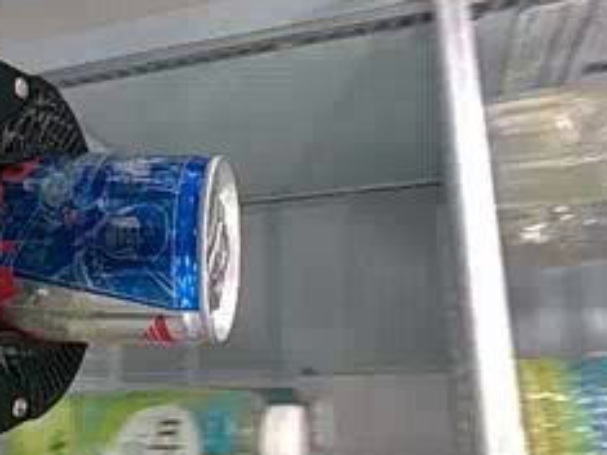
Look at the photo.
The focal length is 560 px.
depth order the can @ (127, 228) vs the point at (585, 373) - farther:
The point at (585, 373).
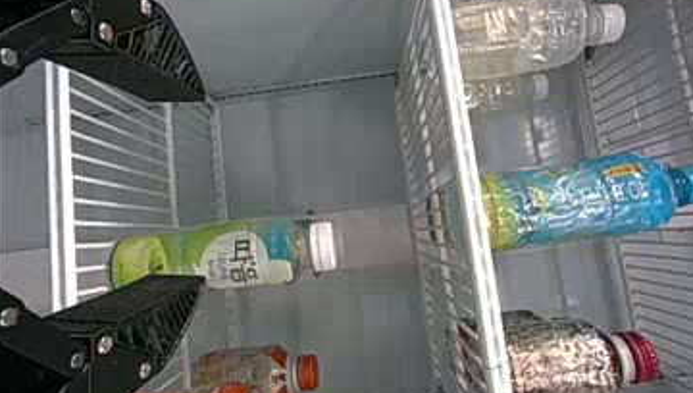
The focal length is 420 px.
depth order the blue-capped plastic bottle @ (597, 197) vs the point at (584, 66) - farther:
The point at (584, 66).
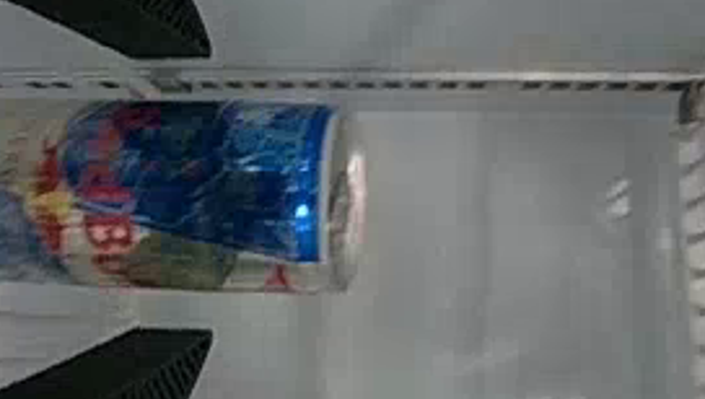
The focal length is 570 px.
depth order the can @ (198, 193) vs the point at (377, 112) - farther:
The point at (377, 112).
